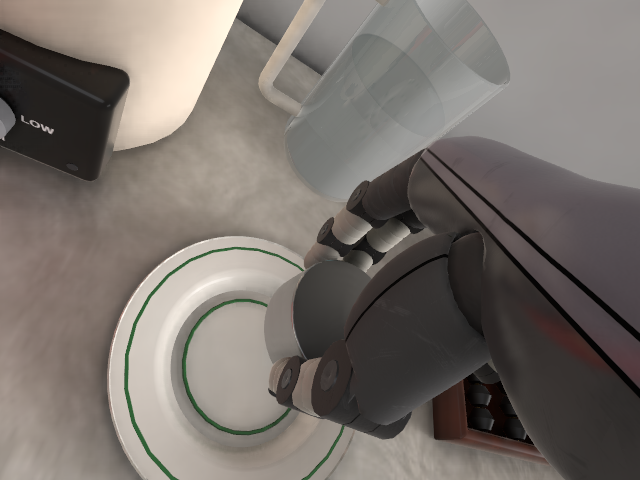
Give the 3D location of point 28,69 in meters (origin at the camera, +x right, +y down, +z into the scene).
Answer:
(-0.128, -0.075, 0.166)

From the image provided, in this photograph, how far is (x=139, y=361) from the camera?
205 mm

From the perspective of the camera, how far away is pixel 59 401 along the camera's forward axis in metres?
0.195

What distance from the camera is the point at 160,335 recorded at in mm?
218

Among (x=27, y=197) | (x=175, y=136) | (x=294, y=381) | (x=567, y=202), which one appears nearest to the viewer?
(x=567, y=202)

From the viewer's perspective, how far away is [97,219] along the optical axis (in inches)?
9.53

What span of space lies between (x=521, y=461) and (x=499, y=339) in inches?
15.86

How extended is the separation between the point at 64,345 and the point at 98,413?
41 mm

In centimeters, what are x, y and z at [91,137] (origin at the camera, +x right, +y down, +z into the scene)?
(-11.8, -5.3, 19.6)

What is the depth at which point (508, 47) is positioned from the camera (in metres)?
0.415

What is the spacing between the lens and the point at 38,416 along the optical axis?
0.188 meters

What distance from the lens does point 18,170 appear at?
0.228 m

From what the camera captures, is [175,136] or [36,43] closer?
[36,43]

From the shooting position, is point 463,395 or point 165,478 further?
point 463,395

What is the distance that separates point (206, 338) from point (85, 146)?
0.433 feet

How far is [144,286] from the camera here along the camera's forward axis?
0.723 feet

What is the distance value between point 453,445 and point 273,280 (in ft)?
0.716

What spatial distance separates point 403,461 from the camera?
0.295 meters

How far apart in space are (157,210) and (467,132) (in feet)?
1.380

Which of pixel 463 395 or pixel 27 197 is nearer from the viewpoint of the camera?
pixel 27 197

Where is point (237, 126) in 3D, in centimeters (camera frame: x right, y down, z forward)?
(-7.5, -10.3, 34.3)

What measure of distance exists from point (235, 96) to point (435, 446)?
358 mm

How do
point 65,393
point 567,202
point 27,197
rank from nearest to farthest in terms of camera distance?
point 567,202, point 65,393, point 27,197
